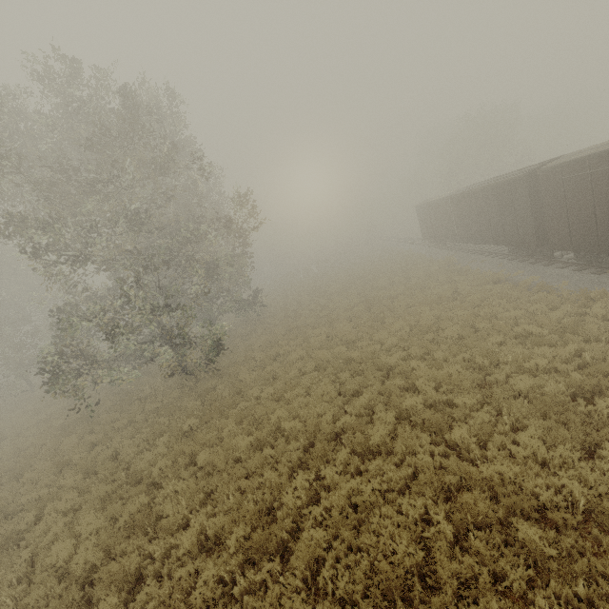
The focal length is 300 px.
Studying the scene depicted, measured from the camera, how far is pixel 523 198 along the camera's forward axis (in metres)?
14.9

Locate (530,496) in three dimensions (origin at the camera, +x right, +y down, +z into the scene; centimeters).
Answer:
(380, 322, 512)

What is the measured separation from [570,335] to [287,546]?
998cm

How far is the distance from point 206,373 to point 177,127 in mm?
12885

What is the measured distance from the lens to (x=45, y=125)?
38.7 feet

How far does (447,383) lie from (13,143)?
19356 millimetres

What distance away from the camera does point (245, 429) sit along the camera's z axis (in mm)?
10375

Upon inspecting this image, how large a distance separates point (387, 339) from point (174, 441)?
9.42 meters

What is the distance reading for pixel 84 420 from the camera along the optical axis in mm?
16297

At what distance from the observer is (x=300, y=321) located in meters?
21.8

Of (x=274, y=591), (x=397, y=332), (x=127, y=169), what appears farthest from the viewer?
(x=397, y=332)

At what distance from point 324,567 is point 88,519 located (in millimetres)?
6670

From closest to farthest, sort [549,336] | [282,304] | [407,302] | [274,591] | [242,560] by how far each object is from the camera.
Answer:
[274,591] → [242,560] → [549,336] → [407,302] → [282,304]

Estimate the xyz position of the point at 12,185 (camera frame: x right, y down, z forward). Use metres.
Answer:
(-13.15, -5.39, 13.73)

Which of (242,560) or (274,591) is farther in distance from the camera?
(242,560)

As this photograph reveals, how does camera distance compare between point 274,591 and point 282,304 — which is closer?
point 274,591

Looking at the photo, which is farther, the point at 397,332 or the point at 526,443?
the point at 397,332

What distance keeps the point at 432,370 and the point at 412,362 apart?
106 centimetres

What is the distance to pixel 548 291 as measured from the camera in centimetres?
1340

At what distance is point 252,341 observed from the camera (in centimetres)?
2030

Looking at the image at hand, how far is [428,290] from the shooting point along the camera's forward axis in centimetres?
1856

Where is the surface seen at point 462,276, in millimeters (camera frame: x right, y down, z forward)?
(9813, -1739, 18859)
